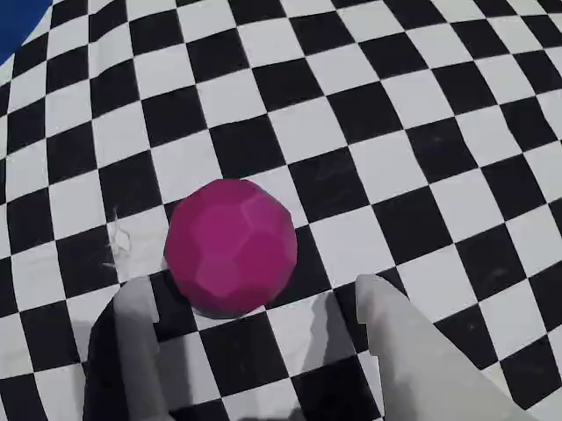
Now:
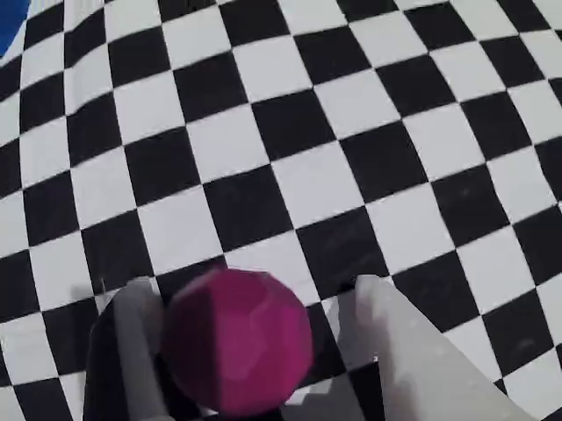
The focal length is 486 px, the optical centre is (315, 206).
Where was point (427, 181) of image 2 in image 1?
[402, 129]
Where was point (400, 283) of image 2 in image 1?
[379, 212]
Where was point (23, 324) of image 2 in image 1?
[37, 252]
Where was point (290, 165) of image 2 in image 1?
[284, 115]
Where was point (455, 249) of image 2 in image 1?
[428, 185]
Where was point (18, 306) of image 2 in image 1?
[33, 237]
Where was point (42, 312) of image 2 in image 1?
[56, 241]
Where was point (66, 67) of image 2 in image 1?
[90, 41]
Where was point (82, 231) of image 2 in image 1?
[99, 169]
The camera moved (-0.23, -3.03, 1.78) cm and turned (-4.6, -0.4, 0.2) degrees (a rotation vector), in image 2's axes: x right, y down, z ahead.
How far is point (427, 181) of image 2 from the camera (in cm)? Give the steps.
Same point in image 1: (402, 129)
Lens distortion: small
Corrected for the turn = (402, 129) rotated by (4.6, 0.4, -0.2) degrees = (407, 88)
Parallax in y = 88 - 181 = -93 px
Pixels from centre = 88 - 206 = -118 px
Depth = (focal length × move down - pixels from centre × move ahead) / parallax = (486 × (-3.03) - (-118) × 1.78) / (-93) = (-1472.58 - (-210.04)) / (-93) = -1262.54 / (-93) = 13.6 cm
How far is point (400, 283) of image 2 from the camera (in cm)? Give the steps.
Same point in image 1: (379, 212)
Lens distortion: small
Corrected for the turn = (379, 212) rotated by (4.6, 0.4, -0.2) degrees = (383, 173)
Parallax in y = 173 - 283 = -110 px
Pixels from centre = 173 - 206 = -33 px
Depth = (focal length × move down - pixels from centre × move ahead) / parallax = (486 × (-3.03) - (-33) × 1.78) / (-110) = (-1472.58 - (-58.74)) / (-110) = -1413.84 / (-110) = 12.9 cm
